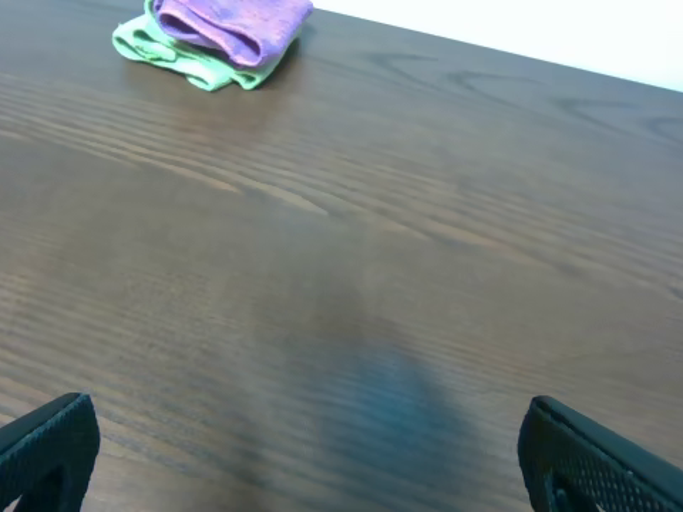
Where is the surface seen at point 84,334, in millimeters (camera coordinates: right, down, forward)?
(-131, 40, 226)

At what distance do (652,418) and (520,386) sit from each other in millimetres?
73

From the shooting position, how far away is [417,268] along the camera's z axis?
0.991 ft

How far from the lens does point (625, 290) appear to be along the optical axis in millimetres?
325

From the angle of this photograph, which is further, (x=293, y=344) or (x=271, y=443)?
(x=293, y=344)

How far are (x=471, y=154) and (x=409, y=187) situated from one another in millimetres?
82

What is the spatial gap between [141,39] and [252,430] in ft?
1.138

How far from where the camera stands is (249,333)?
9.68 inches

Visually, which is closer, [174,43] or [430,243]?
[430,243]

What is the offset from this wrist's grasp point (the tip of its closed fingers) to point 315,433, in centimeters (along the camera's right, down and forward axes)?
(-0.4, 5.0, 12.3)

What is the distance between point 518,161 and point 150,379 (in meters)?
0.340

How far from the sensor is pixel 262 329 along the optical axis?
9.82 inches

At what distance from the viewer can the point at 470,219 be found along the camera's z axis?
1.128 ft

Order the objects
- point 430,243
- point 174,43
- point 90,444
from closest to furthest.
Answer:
point 90,444 → point 430,243 → point 174,43

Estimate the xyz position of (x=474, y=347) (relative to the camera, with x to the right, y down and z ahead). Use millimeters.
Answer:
(75, 52, 269)

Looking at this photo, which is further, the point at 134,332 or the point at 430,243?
the point at 430,243

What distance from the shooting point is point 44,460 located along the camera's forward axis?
0.243 feet

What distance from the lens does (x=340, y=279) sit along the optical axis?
0.283 m

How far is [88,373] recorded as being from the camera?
0.213 metres

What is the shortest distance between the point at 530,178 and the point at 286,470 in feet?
1.000

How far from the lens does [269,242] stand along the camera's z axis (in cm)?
29.1

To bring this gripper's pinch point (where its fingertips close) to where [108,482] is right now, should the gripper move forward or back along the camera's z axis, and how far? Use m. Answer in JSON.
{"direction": "forward", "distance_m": 0.091}

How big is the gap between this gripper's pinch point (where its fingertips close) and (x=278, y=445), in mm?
130

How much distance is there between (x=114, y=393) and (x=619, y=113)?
1.775 ft

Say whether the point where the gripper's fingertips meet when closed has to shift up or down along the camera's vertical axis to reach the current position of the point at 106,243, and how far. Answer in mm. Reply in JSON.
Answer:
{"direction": "up", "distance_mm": 41}

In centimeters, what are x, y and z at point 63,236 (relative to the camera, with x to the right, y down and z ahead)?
(-16.6, -1.2, 26.3)

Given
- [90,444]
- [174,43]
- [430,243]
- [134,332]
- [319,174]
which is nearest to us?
[90,444]
